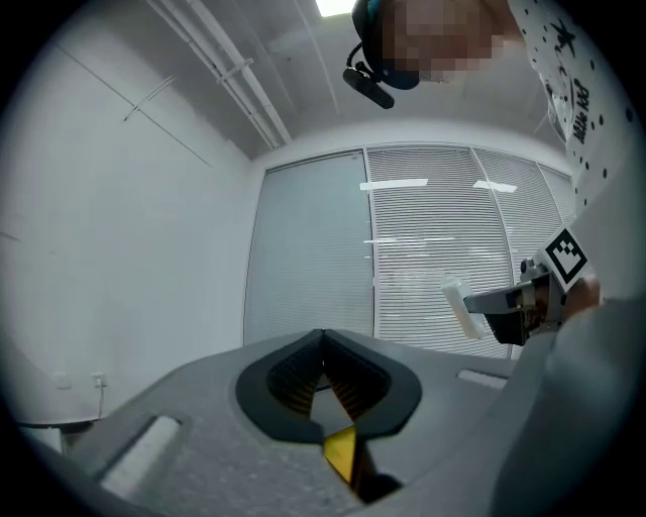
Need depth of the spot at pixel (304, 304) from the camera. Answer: 110.2 centimeters
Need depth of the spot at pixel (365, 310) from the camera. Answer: 97.6 centimeters
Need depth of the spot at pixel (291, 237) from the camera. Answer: 127.0 centimeters
